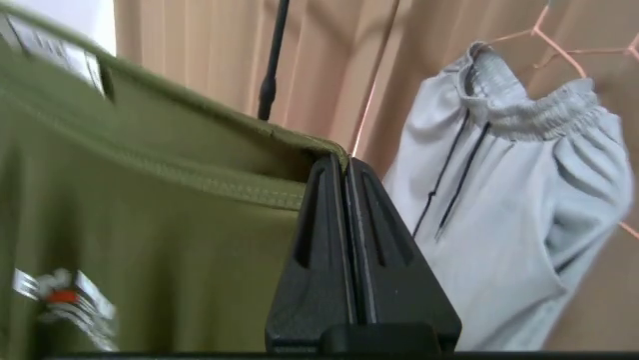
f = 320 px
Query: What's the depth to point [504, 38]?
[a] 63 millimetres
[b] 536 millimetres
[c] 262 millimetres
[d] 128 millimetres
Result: [b]
